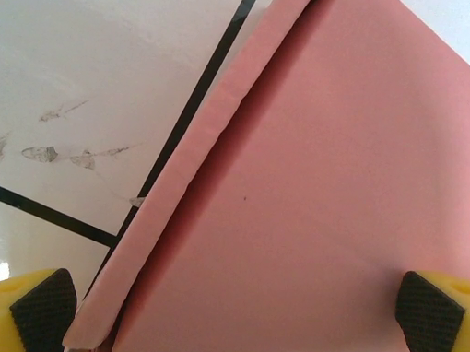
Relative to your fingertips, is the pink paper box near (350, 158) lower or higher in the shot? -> higher
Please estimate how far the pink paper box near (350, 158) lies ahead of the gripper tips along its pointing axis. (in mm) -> 20 millimeters
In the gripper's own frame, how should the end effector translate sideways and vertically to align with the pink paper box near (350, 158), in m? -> 0.031 meters to the right, 0.027 meters up
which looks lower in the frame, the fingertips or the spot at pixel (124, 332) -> the spot at pixel (124, 332)
